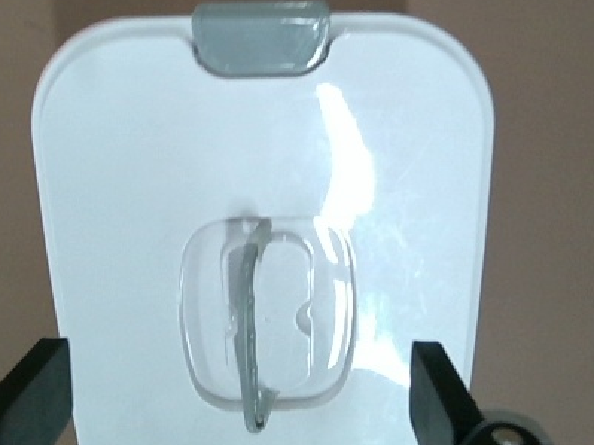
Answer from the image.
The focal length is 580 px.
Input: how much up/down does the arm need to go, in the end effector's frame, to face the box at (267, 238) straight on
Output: 0.4 cm up
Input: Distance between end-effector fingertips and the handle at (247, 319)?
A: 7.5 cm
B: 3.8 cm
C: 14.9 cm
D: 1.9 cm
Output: C
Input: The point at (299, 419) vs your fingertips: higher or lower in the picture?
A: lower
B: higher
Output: A
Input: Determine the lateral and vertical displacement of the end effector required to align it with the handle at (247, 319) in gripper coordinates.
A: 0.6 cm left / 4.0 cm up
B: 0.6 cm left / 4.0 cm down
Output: B
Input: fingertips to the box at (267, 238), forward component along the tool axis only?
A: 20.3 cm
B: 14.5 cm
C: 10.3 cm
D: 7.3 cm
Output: B
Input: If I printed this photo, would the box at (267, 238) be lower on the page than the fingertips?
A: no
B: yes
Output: A
